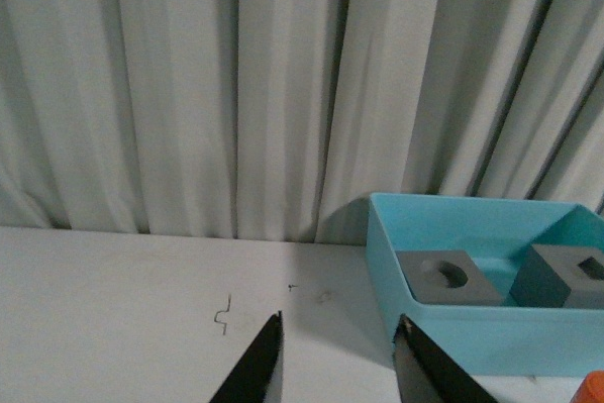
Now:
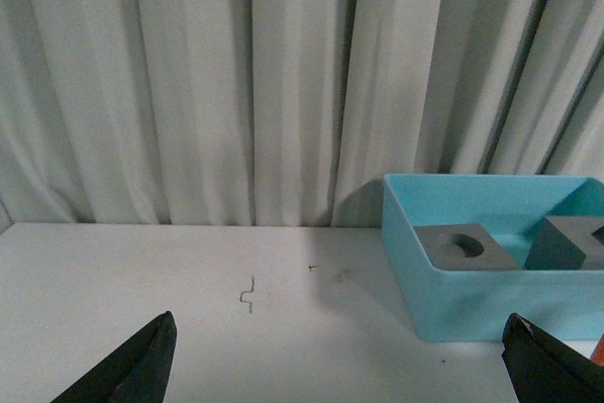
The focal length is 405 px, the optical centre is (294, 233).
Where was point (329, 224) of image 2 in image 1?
[313, 240]
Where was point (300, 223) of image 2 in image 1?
[283, 238]
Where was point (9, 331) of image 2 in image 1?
out of view
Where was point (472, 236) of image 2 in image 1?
[455, 264]
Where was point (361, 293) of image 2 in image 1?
[340, 316]
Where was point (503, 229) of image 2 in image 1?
[489, 253]
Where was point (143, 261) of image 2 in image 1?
[117, 272]
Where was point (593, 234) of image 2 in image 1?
[579, 266]
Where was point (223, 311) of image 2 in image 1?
[196, 331]
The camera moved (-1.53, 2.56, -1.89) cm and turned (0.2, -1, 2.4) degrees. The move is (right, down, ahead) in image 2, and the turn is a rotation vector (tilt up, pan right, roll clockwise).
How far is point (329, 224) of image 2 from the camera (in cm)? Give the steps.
In image 1: (313, 240)
Lens distortion: small
With the camera's turn undone = (313, 240) rotated by (-0.2, 1, -2.4) degrees = (320, 240)
Shift in y = 240 - 224 = 16 px
Pixels from centre = 240 - 233 = 7 px
Depth = (focal length * move down - pixels from centre * move ahead) / shift = (405 * 2.56 - 7 * (-1.89)) / 16 = (1036.8 - (-13.23)) / 16 = 1050.03 / 16 = 65.6 cm
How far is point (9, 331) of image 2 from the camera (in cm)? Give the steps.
In image 1: out of view, so can't triangulate
Depth ≈ 44.8 cm
